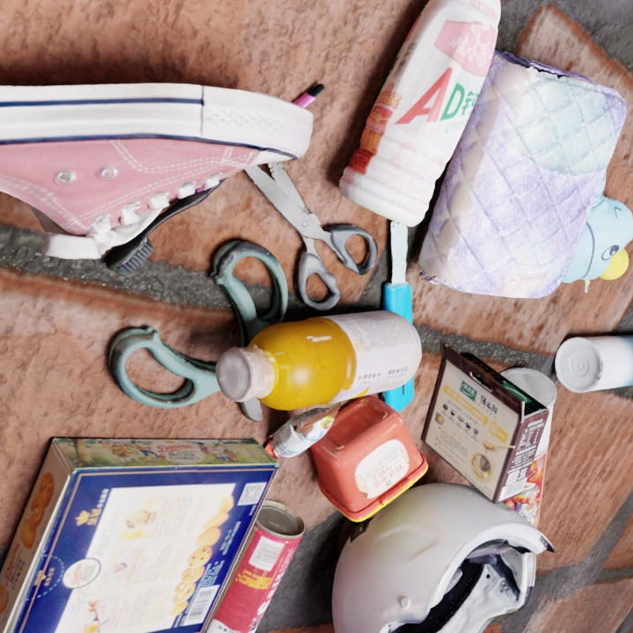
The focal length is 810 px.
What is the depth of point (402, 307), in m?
0.71
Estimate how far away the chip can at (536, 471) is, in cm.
92.2
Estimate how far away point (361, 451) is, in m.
0.69
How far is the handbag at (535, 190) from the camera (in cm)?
68.0
